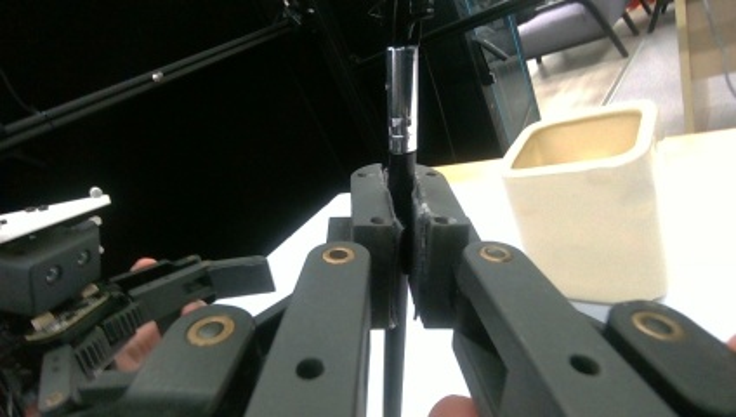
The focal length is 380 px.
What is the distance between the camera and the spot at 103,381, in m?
0.14

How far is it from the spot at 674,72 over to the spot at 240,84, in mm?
2367

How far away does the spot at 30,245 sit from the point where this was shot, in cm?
19

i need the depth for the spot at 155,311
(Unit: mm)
213

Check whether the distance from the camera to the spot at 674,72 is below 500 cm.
yes

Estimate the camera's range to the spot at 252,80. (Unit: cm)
128

